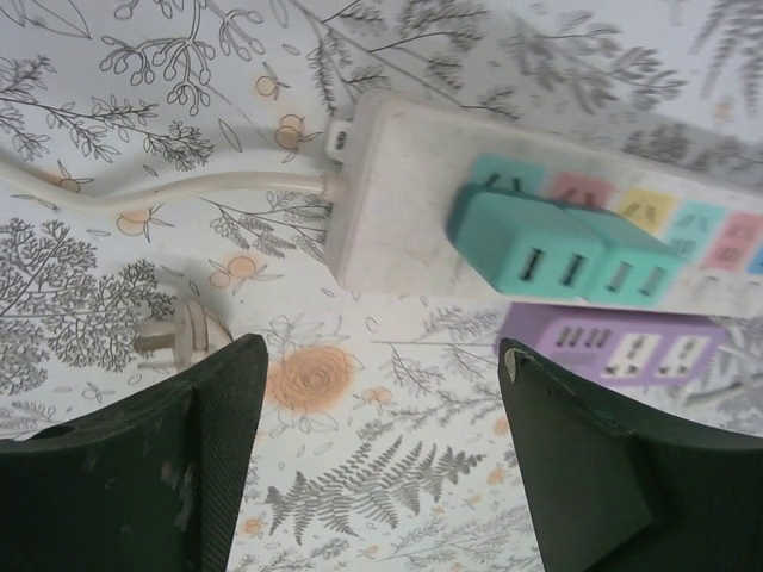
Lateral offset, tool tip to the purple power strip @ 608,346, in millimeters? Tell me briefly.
Should be 134 mm to the right.
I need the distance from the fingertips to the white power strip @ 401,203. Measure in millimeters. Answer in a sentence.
Distance is 61 mm.
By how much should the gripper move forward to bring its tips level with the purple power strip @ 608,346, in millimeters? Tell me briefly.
The purple power strip @ 608,346: 69 mm.
